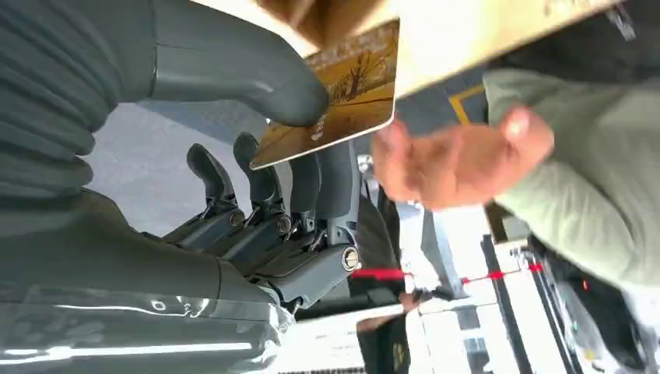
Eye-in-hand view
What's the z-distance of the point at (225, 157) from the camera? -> about 210.2 cm
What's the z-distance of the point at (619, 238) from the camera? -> about 53.8 cm
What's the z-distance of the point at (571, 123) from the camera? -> about 65.6 cm
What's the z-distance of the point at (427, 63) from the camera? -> about 44.5 cm
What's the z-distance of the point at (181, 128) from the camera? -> about 171.4 cm
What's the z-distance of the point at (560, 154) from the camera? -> about 64.7 cm
